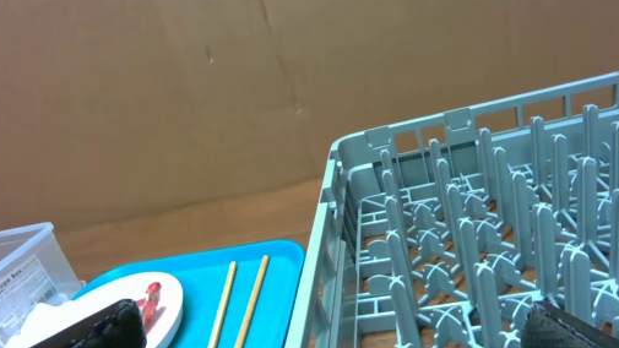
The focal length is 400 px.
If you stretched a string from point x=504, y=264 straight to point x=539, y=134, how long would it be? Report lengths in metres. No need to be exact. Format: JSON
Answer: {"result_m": 0.18}
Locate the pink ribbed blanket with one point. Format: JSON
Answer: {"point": null}
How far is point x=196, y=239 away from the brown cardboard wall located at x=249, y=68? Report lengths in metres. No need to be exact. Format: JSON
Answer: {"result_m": 0.26}
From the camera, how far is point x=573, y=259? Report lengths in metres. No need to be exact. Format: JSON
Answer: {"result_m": 0.21}
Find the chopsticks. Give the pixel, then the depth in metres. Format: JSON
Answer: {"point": [242, 340], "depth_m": 0.36}
